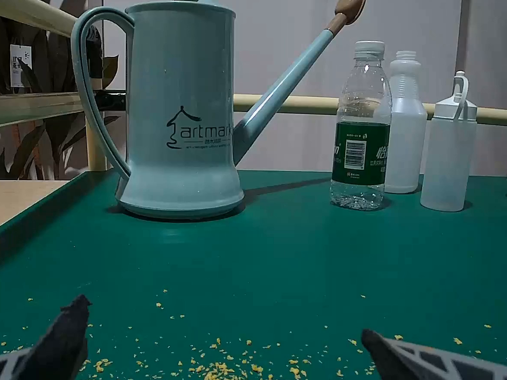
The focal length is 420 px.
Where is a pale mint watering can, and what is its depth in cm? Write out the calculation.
Position in the image: (186, 148)
Endpoints: (217, 3), (228, 211)
Span in pixels = sqrt((228 - 217)^2 + (211 - 3)^2) = 208 px
Physical span ≈ 20.0 cm
Distance from the camera = focal length * physical span / span in pixels = 420 * 20.0 / 208 = 40.4 cm
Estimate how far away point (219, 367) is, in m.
0.197
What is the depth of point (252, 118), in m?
0.495
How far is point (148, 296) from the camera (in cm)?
26.4
